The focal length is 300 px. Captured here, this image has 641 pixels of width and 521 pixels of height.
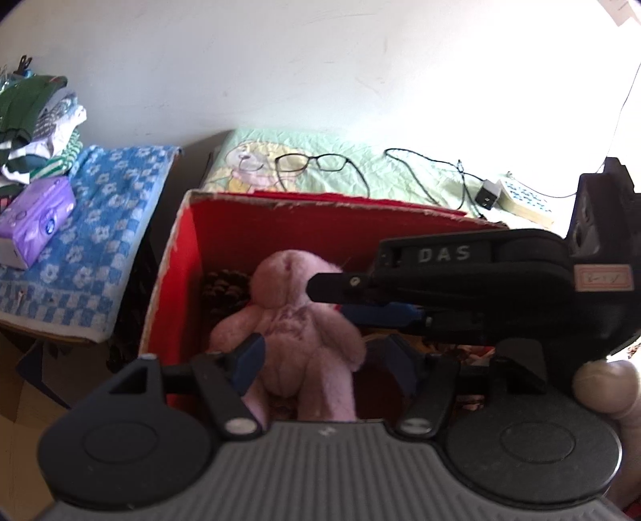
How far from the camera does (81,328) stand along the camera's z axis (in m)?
0.239

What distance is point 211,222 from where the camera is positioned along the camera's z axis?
0.713ft

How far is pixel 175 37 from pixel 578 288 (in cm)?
66.6

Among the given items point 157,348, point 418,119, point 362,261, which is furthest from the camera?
point 418,119

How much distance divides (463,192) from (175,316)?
557 mm

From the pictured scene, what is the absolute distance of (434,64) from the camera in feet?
1.576

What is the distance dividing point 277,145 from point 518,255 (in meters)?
0.515

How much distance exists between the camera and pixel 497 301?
4.06 inches

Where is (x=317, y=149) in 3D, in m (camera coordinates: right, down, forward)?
(-0.025, -0.224, 0.543)

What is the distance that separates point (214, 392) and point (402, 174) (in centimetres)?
54.1

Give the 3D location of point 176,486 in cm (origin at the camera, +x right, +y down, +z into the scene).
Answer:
(-2.8, 4.0, 3.8)

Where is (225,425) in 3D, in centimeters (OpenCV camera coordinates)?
(-2.4, 3.7, 6.0)

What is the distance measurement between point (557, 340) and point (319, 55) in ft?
1.899

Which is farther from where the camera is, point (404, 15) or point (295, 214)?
point (404, 15)

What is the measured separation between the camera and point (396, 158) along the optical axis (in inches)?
22.82

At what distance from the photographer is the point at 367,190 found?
1.567 feet

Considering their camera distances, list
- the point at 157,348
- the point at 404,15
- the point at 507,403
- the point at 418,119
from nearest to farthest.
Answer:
the point at 507,403, the point at 157,348, the point at 404,15, the point at 418,119

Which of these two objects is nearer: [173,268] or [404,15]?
[173,268]

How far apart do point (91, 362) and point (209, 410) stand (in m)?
0.824

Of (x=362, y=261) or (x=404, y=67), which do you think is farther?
(x=404, y=67)

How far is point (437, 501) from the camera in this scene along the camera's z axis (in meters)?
0.037

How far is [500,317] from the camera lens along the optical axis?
0.375ft

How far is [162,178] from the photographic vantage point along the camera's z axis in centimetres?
42.6
